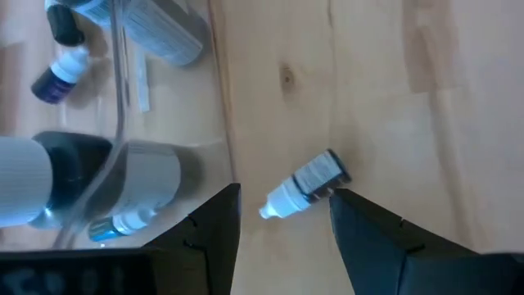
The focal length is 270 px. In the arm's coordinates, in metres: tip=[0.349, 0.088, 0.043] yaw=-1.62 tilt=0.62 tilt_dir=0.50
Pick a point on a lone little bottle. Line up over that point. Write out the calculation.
Lone little bottle: pixel (305, 183)
Going straight down, the gripper lands at: (298, 196)
Offset right in the image ≈ 0.004 m
Offset up in the image ≈ 0.005 m
Image right, in the arm's axes = (cos(yaw), sin(yaw)) = (cos(-1.62), sin(-1.62)) = (-0.049, -0.999)
Image up, in the arm's axes = (-sin(yaw), cos(yaw)) = (0.999, -0.049)
Move = offset right × image right + offset up × image up = 0.004 × (-0.049, -0.999) + 0.005 × (0.999, -0.049) = (0.005, -0.004) m
New position = tip + move = (0.349, 0.088) + (0.005, -0.004) = (0.354, 0.084) m
Distance to move = √(0.005² + (-0.004)²) = 0.006 m
Lined up already (within 0.02 m)? 0.006 < 0.02, so yes
